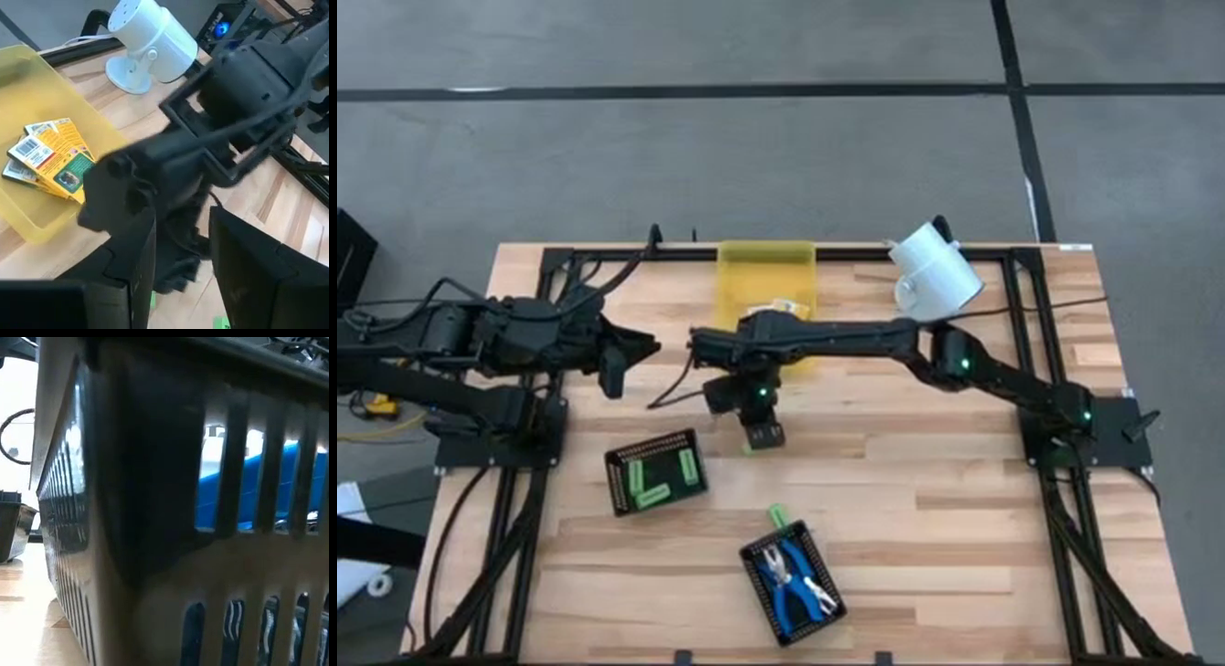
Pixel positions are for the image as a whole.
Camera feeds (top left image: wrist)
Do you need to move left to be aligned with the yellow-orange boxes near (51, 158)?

Yes

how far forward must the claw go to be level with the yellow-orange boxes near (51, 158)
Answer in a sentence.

The approach depth from the fingertips to the yellow-orange boxes near (51, 158) is about 0.28 m.

